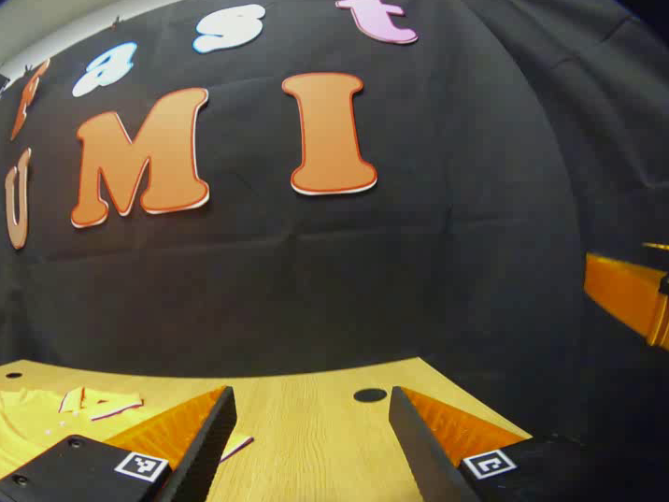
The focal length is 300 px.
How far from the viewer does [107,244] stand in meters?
0.552

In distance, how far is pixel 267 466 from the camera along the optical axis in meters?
0.255

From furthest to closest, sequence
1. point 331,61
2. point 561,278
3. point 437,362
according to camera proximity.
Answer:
point 331,61 → point 437,362 → point 561,278

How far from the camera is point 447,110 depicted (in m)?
0.611

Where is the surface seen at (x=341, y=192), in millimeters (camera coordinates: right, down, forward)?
(15, -137, 601)

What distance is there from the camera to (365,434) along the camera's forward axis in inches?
13.85

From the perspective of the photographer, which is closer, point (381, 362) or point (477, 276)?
point (477, 276)

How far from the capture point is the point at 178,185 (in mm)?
569

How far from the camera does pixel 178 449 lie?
0.074 m

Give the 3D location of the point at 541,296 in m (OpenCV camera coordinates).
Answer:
(0.380, 0.089, 0.445)

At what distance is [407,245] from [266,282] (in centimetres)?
30.0

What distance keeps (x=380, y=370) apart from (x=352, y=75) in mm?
778

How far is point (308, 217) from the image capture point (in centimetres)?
59.4

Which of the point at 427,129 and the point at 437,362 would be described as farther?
the point at 427,129

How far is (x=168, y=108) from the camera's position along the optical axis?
0.578 metres

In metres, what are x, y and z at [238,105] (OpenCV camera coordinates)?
(-0.214, -0.387, 0.593)

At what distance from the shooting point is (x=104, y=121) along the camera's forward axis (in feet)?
1.838

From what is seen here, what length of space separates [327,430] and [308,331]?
24.4 centimetres

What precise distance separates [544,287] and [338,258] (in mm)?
407

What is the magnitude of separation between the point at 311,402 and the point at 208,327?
0.276 m

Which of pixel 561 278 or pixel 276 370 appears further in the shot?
pixel 276 370

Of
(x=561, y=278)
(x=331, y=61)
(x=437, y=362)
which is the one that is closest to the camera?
(x=561, y=278)

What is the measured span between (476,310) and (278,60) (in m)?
0.789
